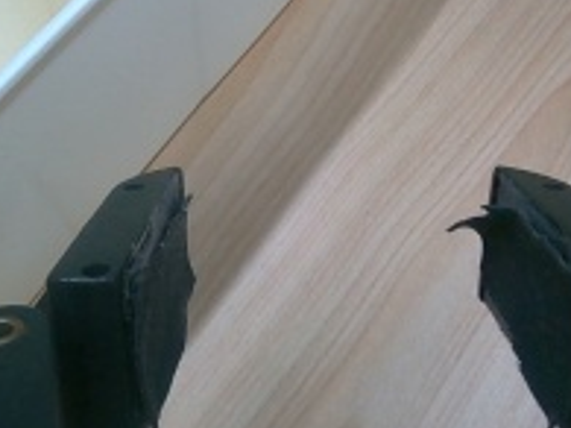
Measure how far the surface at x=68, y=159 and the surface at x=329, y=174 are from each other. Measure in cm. Approx. 7.9cm
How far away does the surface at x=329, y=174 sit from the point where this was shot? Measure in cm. Approx. 19.4cm
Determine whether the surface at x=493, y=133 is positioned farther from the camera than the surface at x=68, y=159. Yep
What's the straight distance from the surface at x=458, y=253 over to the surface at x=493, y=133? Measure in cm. Approx. 4.3cm
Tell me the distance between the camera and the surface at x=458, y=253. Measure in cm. Approx. 18.4cm
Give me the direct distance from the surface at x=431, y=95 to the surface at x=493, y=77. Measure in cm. Approx. 2.2cm
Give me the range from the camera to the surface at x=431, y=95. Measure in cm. Approx. 20.6cm
